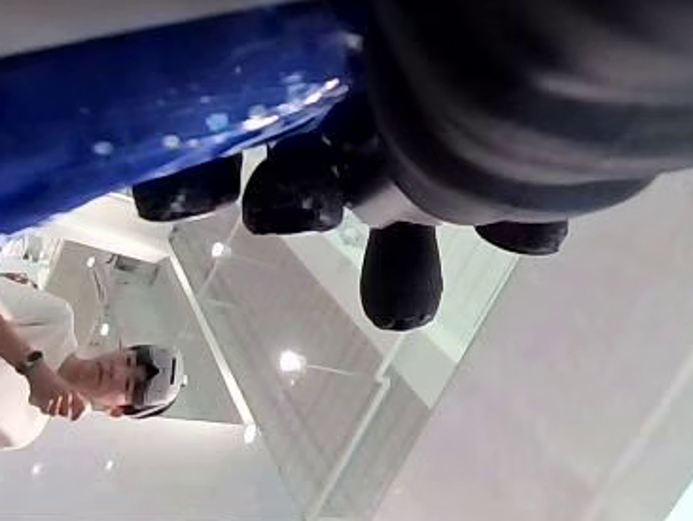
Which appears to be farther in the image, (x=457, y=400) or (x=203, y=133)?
(x=457, y=400)

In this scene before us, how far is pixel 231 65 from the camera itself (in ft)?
0.277

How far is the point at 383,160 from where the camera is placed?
0.100 m

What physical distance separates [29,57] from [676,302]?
115.2 cm

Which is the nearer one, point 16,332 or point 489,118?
point 489,118

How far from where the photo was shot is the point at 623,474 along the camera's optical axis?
1238 mm

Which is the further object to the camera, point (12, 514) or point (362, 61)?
point (12, 514)

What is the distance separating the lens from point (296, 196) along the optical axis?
0.130 m

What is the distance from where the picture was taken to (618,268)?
2.929ft

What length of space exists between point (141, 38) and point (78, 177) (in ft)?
0.088

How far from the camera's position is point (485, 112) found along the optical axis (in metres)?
0.068

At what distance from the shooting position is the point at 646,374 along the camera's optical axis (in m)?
1.096

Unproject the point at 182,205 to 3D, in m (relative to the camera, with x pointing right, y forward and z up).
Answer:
(-0.038, 0.135, 0.013)

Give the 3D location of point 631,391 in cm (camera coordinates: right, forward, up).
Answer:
(54.8, 109.8, -25.0)

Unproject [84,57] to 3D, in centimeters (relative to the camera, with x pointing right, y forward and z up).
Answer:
(-3.6, 7.9, 2.8)

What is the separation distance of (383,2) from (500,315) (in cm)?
77.4

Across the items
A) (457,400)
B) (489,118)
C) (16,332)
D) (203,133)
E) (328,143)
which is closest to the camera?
(489,118)

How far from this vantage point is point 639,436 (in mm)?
1200

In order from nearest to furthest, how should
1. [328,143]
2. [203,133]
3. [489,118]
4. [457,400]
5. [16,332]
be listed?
[489,118], [203,133], [328,143], [16,332], [457,400]

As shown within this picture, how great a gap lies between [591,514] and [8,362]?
3.854 ft

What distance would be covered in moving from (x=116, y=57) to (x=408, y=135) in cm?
4.2

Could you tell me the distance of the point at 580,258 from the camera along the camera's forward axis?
839 mm

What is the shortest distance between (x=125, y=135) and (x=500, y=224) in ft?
0.273
